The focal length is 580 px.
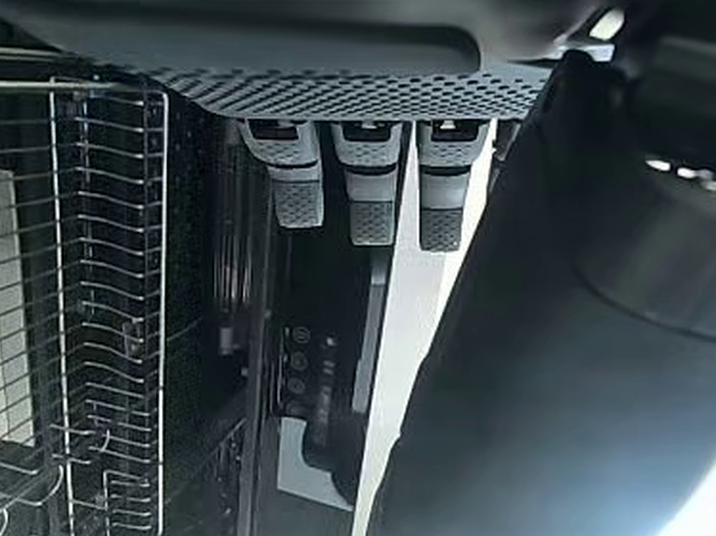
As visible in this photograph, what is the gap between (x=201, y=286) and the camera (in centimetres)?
53.3

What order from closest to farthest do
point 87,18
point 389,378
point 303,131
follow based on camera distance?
point 87,18 < point 303,131 < point 389,378

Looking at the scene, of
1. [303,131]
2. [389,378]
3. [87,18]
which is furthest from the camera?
[389,378]

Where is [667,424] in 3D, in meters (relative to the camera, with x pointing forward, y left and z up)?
(0.065, -0.035, -0.018)

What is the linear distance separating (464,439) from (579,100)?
0.148ft

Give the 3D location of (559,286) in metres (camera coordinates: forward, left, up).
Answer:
(0.061, -0.022, -0.002)

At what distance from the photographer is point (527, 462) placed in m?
0.07

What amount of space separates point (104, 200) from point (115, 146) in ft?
0.17

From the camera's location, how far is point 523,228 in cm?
6.4

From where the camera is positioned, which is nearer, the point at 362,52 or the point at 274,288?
the point at 362,52

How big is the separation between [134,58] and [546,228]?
0.169 feet

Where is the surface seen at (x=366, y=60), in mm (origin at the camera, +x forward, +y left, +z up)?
(69, -1, 25)

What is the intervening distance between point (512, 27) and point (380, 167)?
10.9cm

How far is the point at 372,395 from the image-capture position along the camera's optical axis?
0.49 metres

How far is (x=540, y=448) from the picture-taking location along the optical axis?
71 mm

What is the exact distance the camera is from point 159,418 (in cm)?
58.7

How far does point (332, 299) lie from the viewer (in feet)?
1.59

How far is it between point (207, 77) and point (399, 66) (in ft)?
0.10

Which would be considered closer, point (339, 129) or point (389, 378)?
point (339, 129)

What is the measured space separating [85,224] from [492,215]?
53.9 centimetres

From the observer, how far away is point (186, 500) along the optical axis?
61.3 centimetres

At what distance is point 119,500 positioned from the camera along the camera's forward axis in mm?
629
